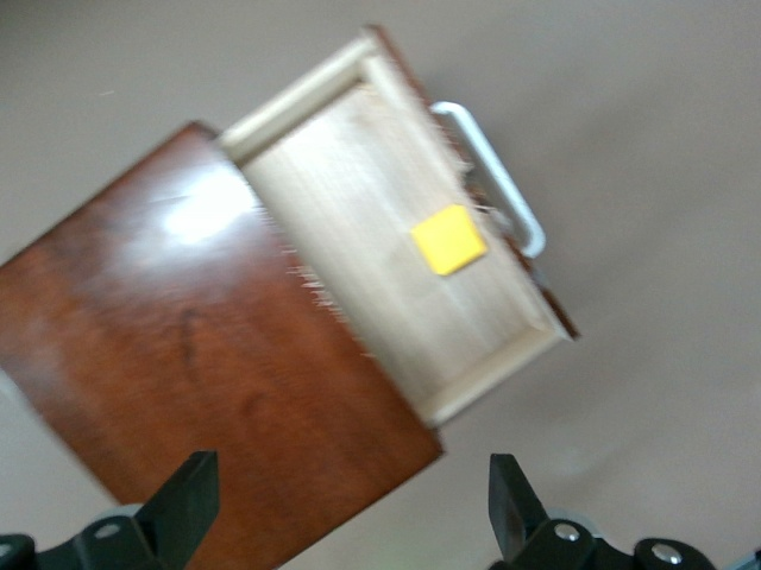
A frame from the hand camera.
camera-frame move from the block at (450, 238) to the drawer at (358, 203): 8.6 cm left, 3.7 cm up and 2.7 cm forward
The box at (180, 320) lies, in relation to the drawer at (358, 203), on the left side of it in the image.
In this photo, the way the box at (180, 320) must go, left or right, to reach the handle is right.
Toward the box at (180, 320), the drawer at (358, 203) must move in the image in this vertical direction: down.
